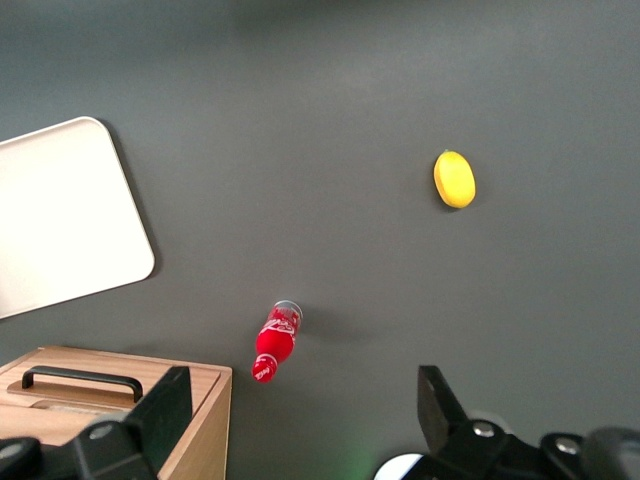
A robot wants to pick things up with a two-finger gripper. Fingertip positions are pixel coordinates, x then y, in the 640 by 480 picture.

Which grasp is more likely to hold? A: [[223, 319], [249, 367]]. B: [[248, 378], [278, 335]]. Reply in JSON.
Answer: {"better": "B", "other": "finger_hits_object"}

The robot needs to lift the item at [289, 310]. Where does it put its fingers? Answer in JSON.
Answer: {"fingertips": [[246, 350], [292, 366]]}

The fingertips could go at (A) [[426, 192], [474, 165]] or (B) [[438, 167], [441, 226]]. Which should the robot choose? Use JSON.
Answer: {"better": "A", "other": "finger_hits_object"}

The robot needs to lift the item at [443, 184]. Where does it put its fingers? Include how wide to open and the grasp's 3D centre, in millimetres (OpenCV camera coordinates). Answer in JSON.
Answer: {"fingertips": [[446, 150], [453, 209]], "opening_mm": 90, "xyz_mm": [190, -91, 581]}

